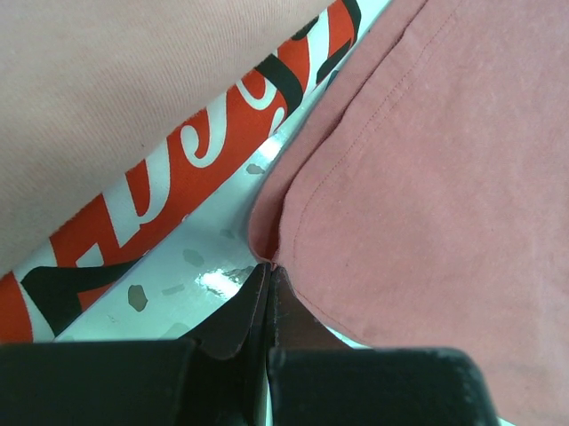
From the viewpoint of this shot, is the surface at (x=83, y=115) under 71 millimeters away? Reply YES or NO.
YES
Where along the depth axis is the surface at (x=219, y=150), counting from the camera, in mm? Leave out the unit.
99
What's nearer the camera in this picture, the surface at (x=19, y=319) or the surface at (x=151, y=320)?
surface at (x=19, y=319)
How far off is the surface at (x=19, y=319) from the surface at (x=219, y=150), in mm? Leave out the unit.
64
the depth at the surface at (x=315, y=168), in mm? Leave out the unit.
169
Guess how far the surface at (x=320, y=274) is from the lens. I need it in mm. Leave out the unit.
183
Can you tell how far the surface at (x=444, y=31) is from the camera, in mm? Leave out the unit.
174
